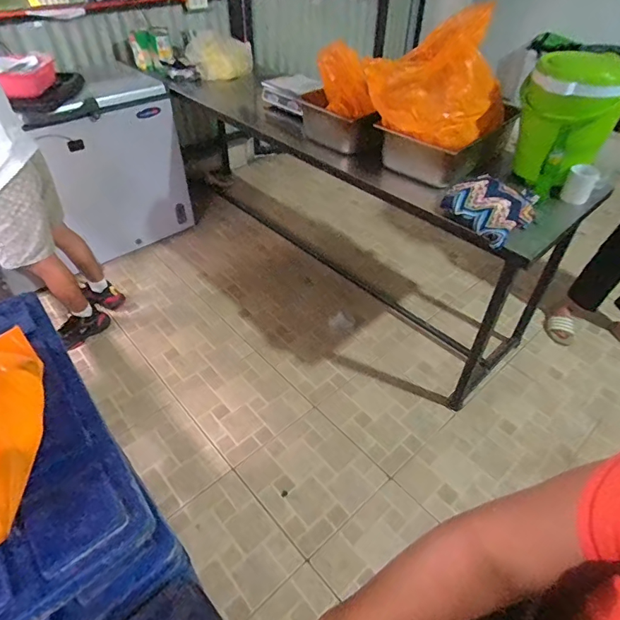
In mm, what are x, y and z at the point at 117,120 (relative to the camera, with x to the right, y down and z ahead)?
(-865, -853, 1932)

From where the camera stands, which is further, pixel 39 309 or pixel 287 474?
pixel 287 474

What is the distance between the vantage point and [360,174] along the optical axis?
60.36 inches

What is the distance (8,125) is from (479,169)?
1.44 meters

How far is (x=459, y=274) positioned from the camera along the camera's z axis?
226.7 cm

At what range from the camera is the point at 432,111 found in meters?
1.27

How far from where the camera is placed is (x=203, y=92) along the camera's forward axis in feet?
6.93

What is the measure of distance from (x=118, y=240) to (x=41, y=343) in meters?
1.58

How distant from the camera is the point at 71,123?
182.0 cm

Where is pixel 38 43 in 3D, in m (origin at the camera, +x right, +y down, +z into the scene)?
(-1.283, -1.259, 2.030)

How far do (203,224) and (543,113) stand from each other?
177.6 centimetres

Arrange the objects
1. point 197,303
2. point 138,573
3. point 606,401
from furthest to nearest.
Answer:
point 197,303, point 606,401, point 138,573

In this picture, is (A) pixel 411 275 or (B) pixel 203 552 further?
(A) pixel 411 275

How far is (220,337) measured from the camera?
1927mm

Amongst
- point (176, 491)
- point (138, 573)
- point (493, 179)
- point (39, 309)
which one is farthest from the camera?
point (176, 491)

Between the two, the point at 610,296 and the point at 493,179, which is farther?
the point at 610,296

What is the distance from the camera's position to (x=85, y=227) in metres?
2.07

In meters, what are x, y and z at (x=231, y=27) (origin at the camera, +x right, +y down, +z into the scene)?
(-0.444, -1.604, 2.443)

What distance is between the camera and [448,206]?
4.149 ft

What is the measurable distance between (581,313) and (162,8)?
2.58 m

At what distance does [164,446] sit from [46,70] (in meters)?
1.62

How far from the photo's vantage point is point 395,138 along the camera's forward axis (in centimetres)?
136.8

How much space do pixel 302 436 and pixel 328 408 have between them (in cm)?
16.3
